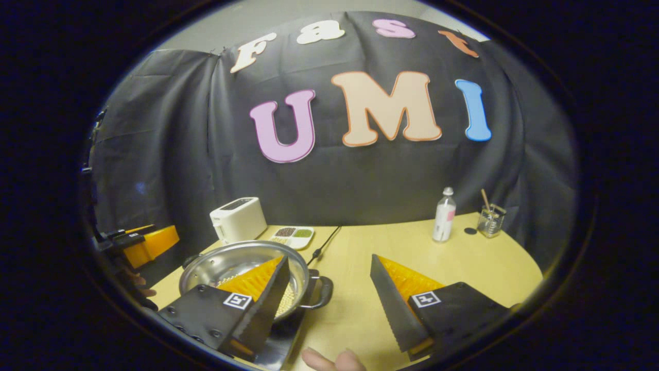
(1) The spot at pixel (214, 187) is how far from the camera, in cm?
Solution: 69.5 cm
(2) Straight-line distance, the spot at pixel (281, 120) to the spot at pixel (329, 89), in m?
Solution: 0.227 m
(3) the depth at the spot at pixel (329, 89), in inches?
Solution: 19.9 in
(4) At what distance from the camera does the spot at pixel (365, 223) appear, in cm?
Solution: 65.5 cm
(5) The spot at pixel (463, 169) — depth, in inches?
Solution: 19.4 in
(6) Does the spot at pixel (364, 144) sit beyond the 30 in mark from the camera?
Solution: no
